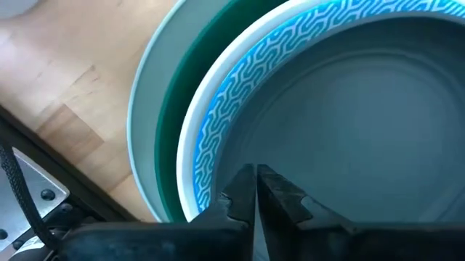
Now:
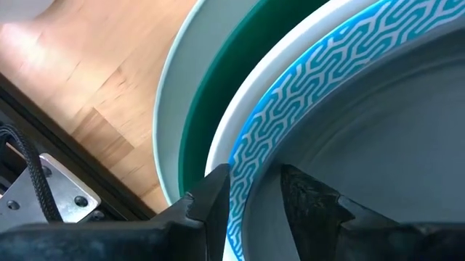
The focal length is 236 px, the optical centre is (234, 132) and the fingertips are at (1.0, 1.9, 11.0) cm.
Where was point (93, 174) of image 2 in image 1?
[60, 169]
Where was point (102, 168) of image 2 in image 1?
[68, 164]
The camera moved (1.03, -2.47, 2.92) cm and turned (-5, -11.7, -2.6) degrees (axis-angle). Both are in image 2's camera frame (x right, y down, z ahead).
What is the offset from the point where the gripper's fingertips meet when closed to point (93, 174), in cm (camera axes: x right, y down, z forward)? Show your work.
Same point in image 1: (60, 169)
Lens distortion: small
Without the rotation = (60, 169) rotated by (5, 11.7, 2.6) degrees = (126, 139)
Disparity in y = 139 - 174 = -35 px
Pixels from centre = 139 - 132 = 7 px
Depth = (focal length * move down - pixels from centre * move ahead) / disparity = (236 * (-2.47) - 7 * 2.92) / (-35) = (-582.92 - 20.44) / (-35) = -603.36 / (-35) = 17.2 cm
Right of the camera = (x - centre x) * depth / focal length = (93 - 234) * 17.2 / 236 = -10.3 cm
Down from the camera = (y - centre y) * depth / focal length = (174 - 132) * 17.2 / 236 = 3.1 cm
From the fingertips = (right, down, depth) - fingertips = (-10.3, 3.1, 17.2) - (1.0, 1.9, 11.0) = (-11.3, 1.2, 6.2) cm
Between the fingers? no
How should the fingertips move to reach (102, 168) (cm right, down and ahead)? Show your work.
Same point in image 1: (68, 164)
Lens distortion: small
Without the rotation = (68, 164) rotated by (5, 11.7, 2.6) degrees = (132, 135)
Disparity in y = 135 - 168 = -33 px
Pixels from centre = 135 - 132 = 3 px
Depth = (focal length * move down - pixels from centre * move ahead) / disparity = (236 * (-2.47) - 3 * 2.92) / (-33) = (-582.92 - 8.76) / (-33) = -591.68 / (-33) = 17.9 cm
Right of the camera = (x - centre x) * depth / focal length = (102 - 234) * 17.9 / 236 = -10.0 cm
Down from the camera = (y - centre y) * depth / focal length = (168 - 132) * 17.9 / 236 = 2.7 cm
From the fingertips = (right, down, depth) - fingertips = (-10.0, 2.7, 17.9) - (1.0, 1.9, 11.0) = (-11.0, 0.8, 6.9) cm
Between the fingers? no
